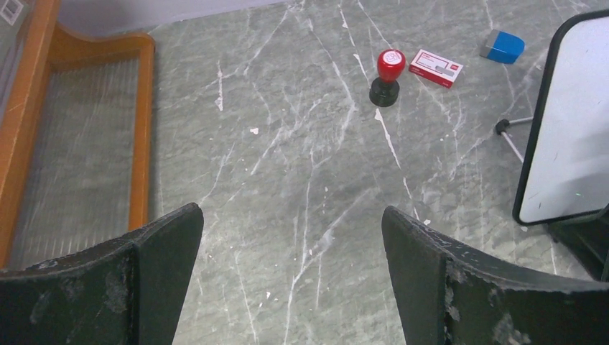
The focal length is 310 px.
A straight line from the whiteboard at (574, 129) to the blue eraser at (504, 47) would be 22.6cm long.
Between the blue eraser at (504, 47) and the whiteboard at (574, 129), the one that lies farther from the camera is the blue eraser.
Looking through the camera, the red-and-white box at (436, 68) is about 45.6cm away.
